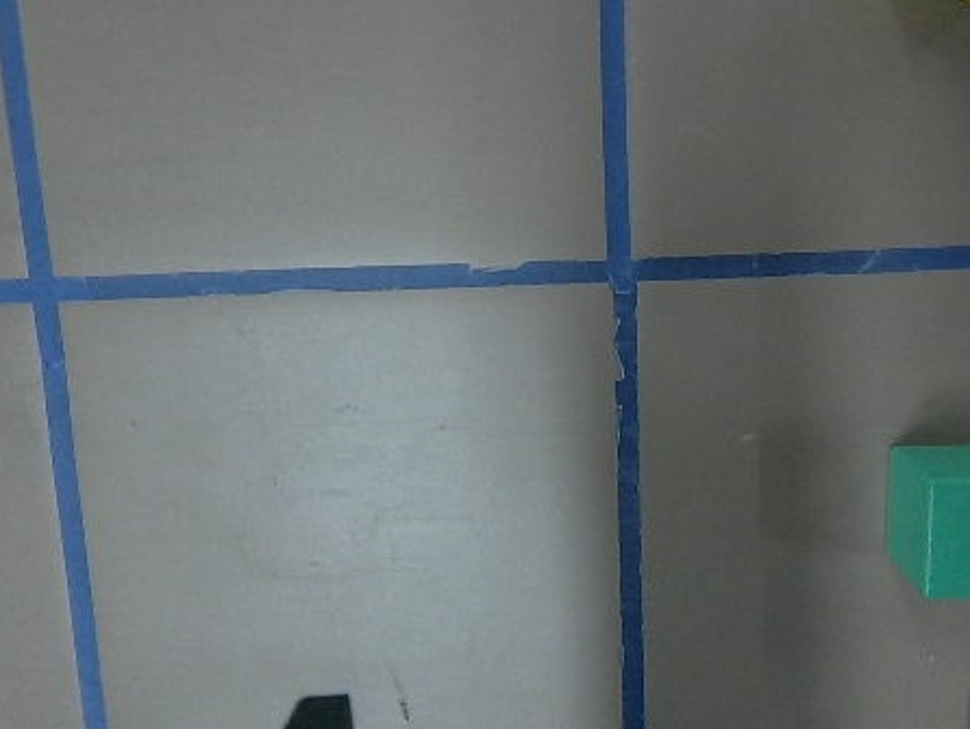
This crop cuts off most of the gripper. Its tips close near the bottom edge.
[request] How far away along the pointing direction is the green block at (968, 508) from the gripper fingertips? No need to be exact. Spell it out.
[reply] twenty-three centimetres
[request] What lateral offset separates the green block at (968, 508) from the gripper's fingertips? No need to be exact. Spell it out.
[reply] right by fourteen centimetres
